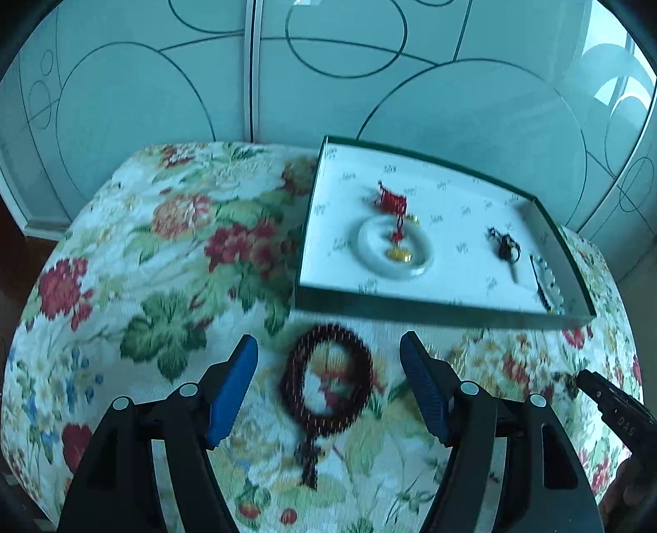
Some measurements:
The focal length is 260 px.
the surface at (215,103) ↔ the surface at (342,305) distance:
13.8 inches
the surface at (504,315) observed depth:
6.2 inches
nearest to cam (the surface at (336,324)|the surface at (155,132)):
the surface at (336,324)
